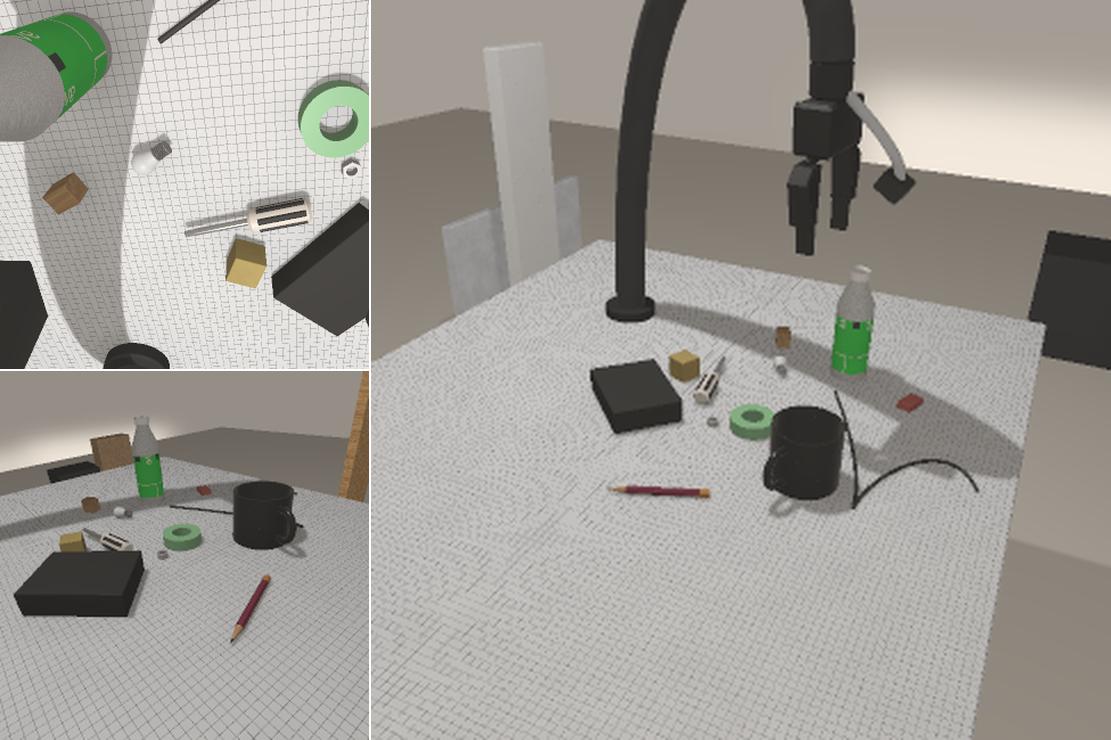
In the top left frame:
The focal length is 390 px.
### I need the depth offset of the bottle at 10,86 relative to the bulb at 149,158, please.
approximately -15.0 centimetres

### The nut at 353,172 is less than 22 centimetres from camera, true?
no

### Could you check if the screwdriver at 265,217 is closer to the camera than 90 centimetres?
yes

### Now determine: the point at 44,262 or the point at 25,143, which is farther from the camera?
the point at 44,262

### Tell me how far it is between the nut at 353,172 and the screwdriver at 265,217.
approximately 9.4 centimetres

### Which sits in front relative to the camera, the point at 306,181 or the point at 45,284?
the point at 306,181

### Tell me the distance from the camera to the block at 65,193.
approximately 37.5 centimetres

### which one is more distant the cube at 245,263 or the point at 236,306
the point at 236,306

